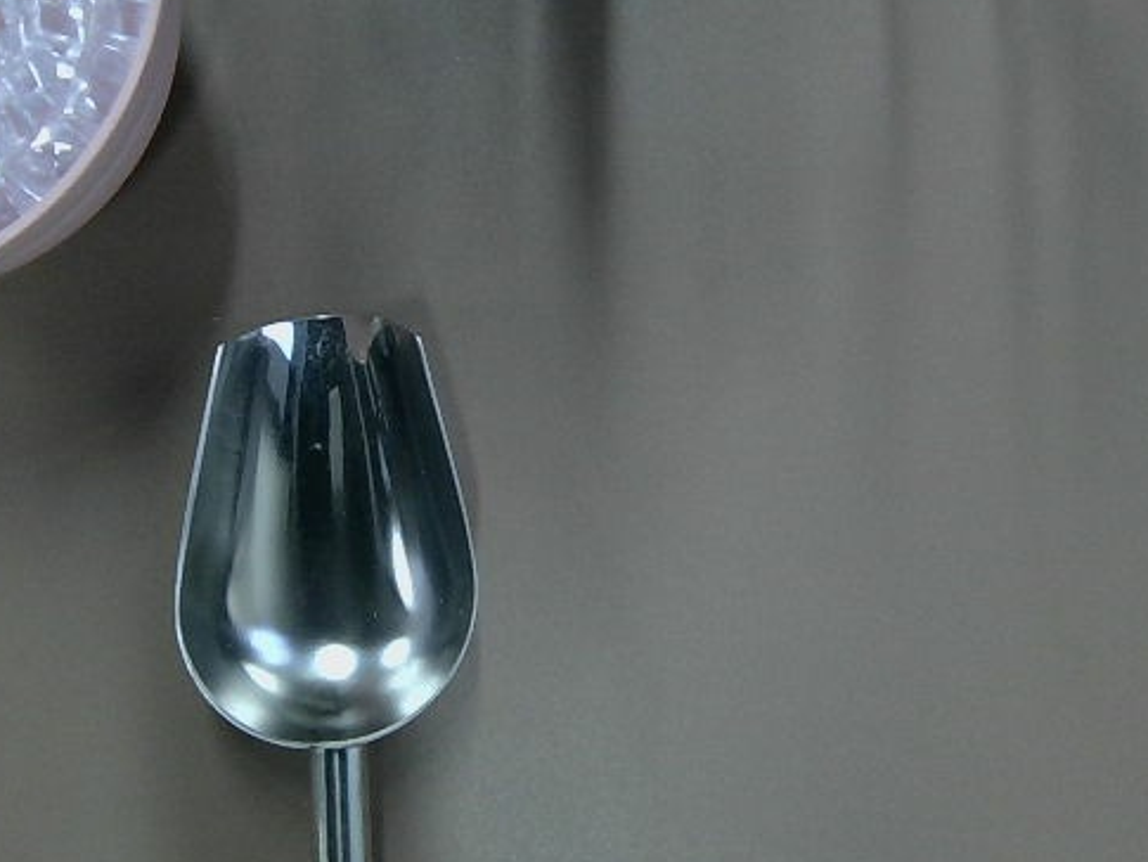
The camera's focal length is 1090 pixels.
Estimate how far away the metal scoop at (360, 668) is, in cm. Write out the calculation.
Physical span ≈ 8.6 cm
Opposite edges: (190, 668), (455, 668)
Span in pixels = 455 - 190 = 265 px
Depth = focal length × physical span / span in pixels = 1090 × 8.6 / 265 = 35.4 cm
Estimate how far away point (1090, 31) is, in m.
0.41
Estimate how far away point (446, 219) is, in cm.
40.1
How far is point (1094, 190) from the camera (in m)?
0.41
